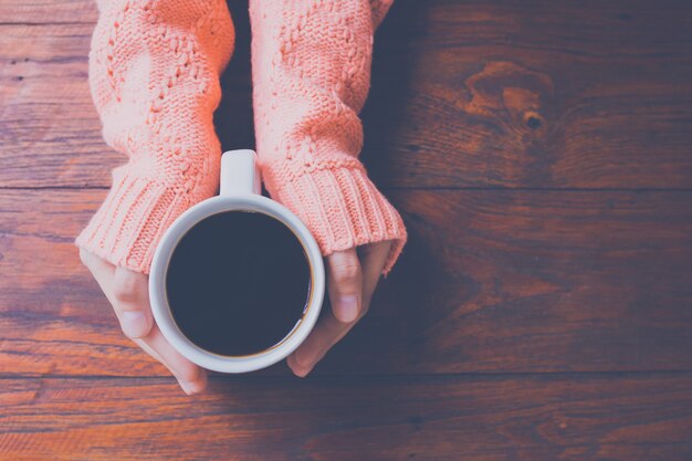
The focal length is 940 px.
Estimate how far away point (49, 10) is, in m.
0.65
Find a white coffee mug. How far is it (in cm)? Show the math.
Location: (236, 200)
Opposite edges: (227, 370), (244, 149)
Span in the image = √((244 − 227)² + (370 − 149)²) = 222 px
Actual span ≈ 11.8 cm
Depth = focal length × actual span / span in the image = 940 × 11.8 / 222 = 50.0 cm
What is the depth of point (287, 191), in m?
0.55
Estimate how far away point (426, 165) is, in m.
0.64
